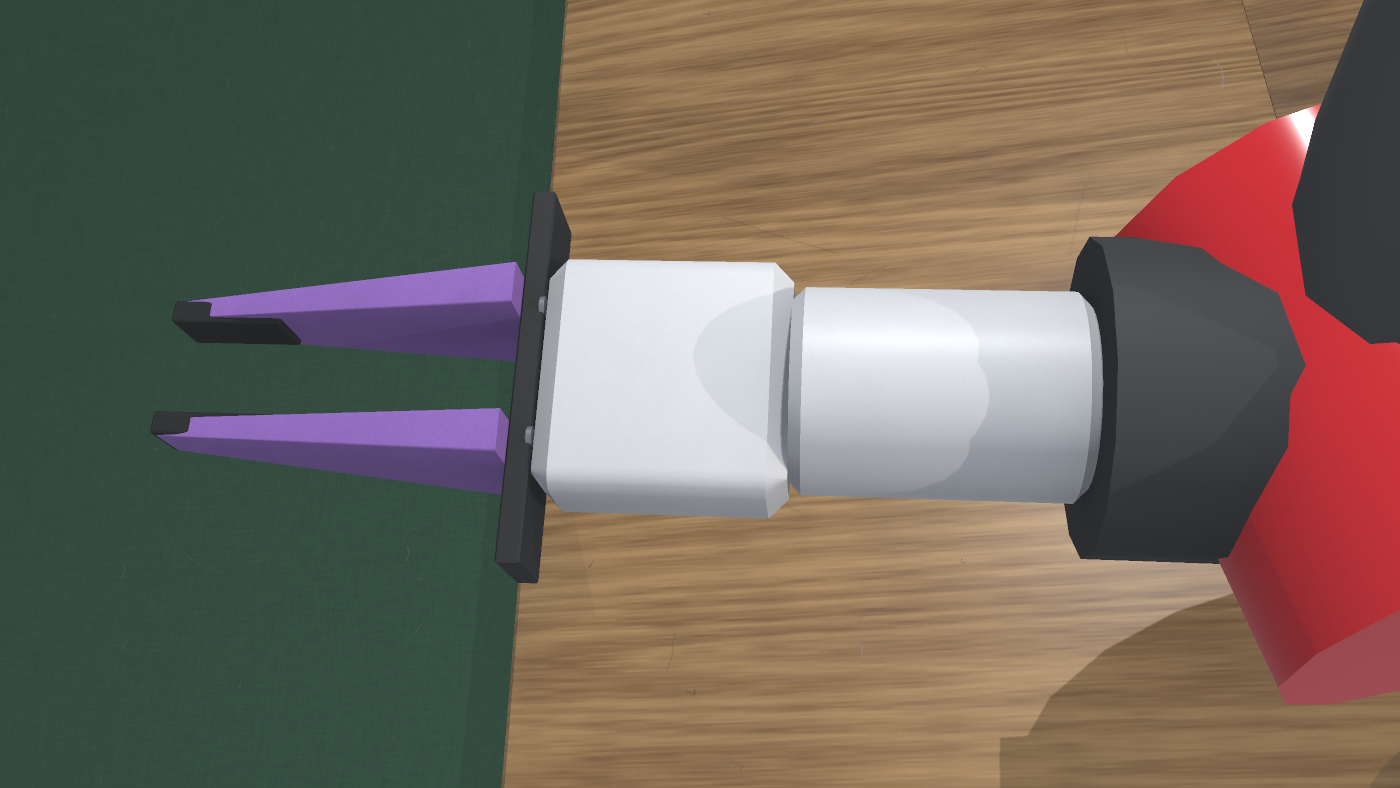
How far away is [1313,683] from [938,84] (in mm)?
344

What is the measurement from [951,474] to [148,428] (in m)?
1.416

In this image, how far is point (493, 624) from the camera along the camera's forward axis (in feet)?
4.442

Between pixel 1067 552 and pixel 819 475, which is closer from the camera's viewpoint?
pixel 819 475

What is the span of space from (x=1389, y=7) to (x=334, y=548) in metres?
1.294

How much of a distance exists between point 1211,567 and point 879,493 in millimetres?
200

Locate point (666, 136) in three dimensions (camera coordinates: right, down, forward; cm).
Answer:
(-1.5, -11.4, 61.2)

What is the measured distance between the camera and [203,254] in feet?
5.429

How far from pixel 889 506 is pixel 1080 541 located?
17.8cm

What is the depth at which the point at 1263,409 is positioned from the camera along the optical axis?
0.962 feet

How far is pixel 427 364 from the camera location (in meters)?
1.508

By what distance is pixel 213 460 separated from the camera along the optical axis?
151.9 cm

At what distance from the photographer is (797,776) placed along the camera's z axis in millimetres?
476

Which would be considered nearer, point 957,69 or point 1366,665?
point 1366,665

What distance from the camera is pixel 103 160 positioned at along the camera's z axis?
176.5 centimetres

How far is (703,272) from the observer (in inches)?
13.32

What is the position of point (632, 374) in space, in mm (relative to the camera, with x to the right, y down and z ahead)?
(-16, -5, 331)

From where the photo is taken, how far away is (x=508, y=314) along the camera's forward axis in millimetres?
340

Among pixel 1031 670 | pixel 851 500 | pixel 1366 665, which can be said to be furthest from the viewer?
pixel 851 500

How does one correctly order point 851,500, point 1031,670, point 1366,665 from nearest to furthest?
point 1366,665, point 1031,670, point 851,500

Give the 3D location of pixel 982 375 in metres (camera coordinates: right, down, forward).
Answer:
(0.064, -0.004, 0.312)

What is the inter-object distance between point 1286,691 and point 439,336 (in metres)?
0.221

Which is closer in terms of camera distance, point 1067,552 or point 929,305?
point 929,305
